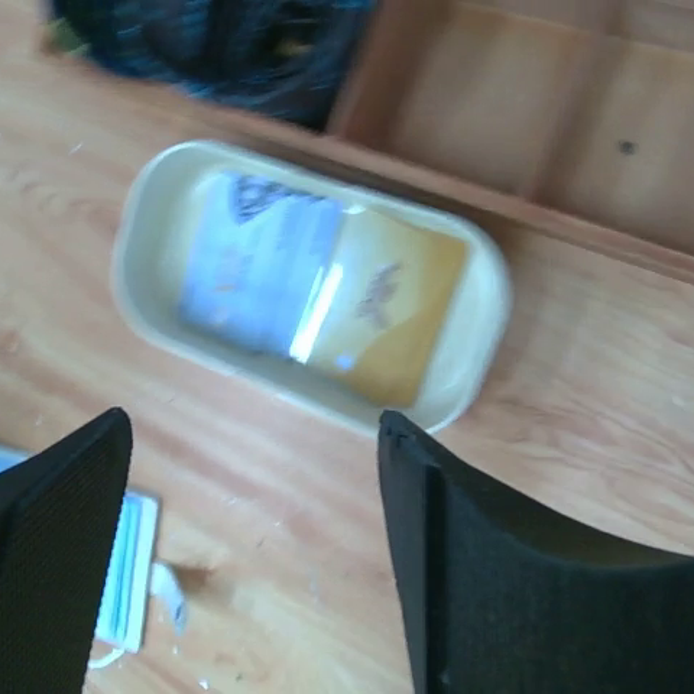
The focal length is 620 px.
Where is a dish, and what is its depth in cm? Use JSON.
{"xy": [135, 246], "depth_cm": 33.0}
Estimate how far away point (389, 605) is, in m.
0.33
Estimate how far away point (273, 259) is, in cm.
33.1
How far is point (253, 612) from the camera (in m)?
0.36
